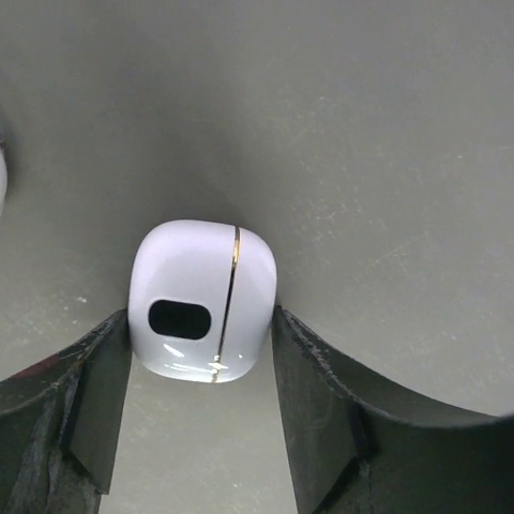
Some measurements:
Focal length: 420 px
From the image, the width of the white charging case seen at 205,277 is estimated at four centimetres.
